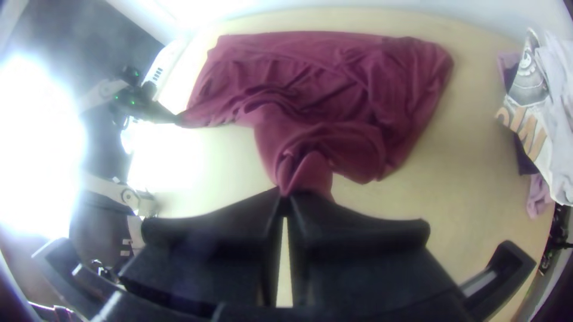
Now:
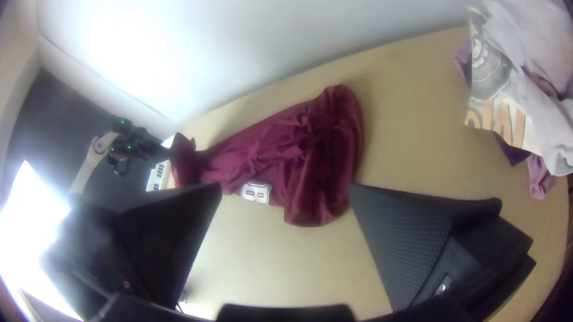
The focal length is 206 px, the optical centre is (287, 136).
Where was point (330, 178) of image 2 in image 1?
[360, 113]
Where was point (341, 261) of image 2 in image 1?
[349, 203]
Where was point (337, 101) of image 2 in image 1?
[384, 43]
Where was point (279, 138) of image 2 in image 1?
[311, 58]
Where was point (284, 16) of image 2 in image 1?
out of view
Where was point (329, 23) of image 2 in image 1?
out of view
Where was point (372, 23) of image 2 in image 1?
out of view
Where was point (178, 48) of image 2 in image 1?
out of view
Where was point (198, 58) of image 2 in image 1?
out of view
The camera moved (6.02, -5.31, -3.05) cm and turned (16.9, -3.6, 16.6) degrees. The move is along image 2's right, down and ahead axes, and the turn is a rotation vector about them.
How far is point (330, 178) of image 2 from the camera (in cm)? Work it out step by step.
Same point in image 1: (360, 113)
Lens distortion: small
With the camera's turn undone = (360, 113) rotated by (-16.9, 3.6, -16.6) degrees = (373, 151)
Parallax in x = 373 - 330 = 43 px
Pixels from centre = 373 - 287 = 86 px
Depth = (focal length * move right - pixels from centre * move ahead) / parallax = (206 * 6.02 - 86 * (-3.05)) / 43 = (1240.12 - (-262.3)) / 43 = 1502.42 / 43 = 34.9 cm
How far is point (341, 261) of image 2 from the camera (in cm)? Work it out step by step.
Same point in image 1: (349, 203)
Lens distortion: too large to triangulate
Depth ~ 27.5 cm
